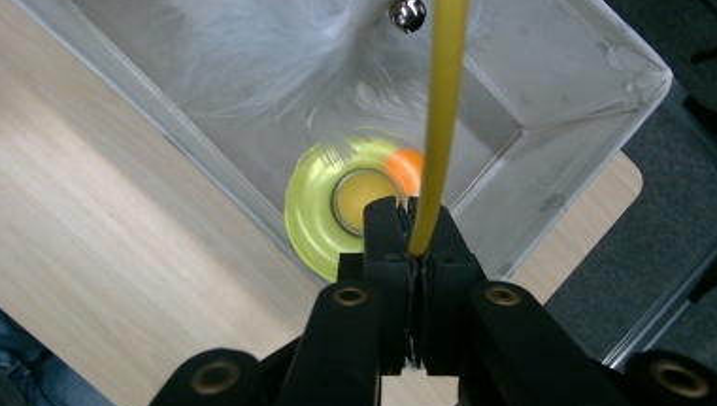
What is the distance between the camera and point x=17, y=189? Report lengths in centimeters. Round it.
Close to 43cm.
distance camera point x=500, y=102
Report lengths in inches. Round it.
That's 18in.
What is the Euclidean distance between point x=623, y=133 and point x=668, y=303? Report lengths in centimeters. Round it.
The distance is about 120cm.
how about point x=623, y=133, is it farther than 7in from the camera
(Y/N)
Y
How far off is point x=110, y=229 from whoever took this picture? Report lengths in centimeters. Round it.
Approximately 44cm.
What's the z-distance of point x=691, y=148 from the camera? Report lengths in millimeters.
Somewhere near 1171mm.
